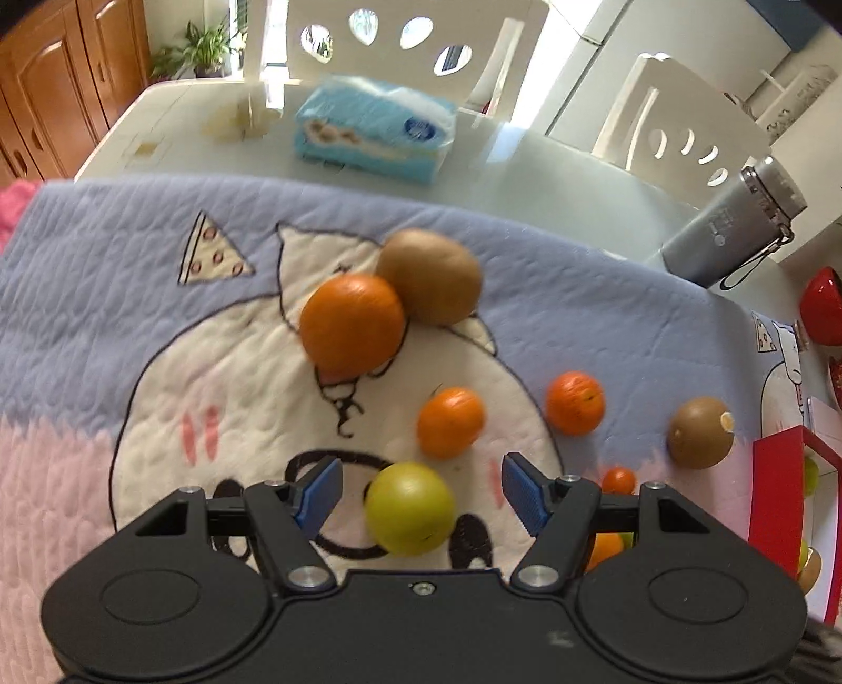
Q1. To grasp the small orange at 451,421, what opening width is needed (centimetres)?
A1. 4.2 centimetres.

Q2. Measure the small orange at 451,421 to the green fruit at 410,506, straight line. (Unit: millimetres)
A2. 50 millimetres.

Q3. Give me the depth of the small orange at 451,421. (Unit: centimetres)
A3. 20.1 centimetres.

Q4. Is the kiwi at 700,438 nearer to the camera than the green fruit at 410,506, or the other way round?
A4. The green fruit.

